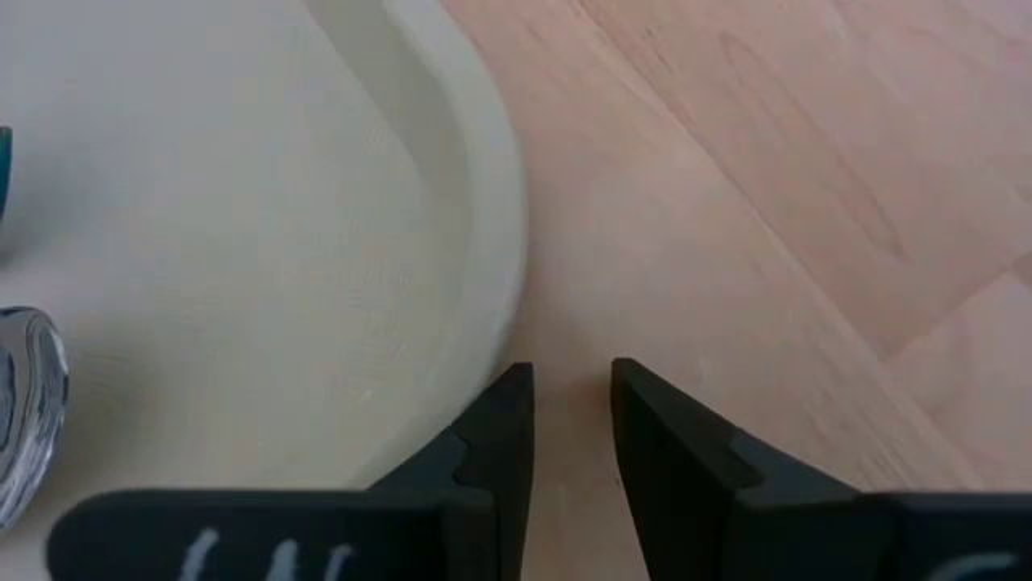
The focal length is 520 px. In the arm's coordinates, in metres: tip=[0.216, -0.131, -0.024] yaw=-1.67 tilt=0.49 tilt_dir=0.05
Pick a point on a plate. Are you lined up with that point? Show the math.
Plate: pixel (266, 241)
Spot straight below the gripper: (569, 380)
Gap right in the image ~ -0.071 m
Gap up in the image ~ 0.031 m
Image right, in the arm's axes = (cos(yaw), sin(yaw)) = (cos(-1.67), sin(-1.67)) = (-0.099, -0.995)
Image up, in the arm's axes = (-sin(yaw), cos(yaw)) = (0.995, -0.099)
Move = gap right * image right + gap up * image up = -0.071 * (-0.099, -0.995) + 0.031 * (0.995, -0.099) = (0.038, 0.068) m
Target = tip + move = (0.216, -0.131) + (0.038, 0.068) = (0.254, -0.063) m
Distance to move = sqrt(0.038**2 + 0.068**2) = 0.078 m
Lined up (within 0.02 m)? 0.078 >= 0.02, so no
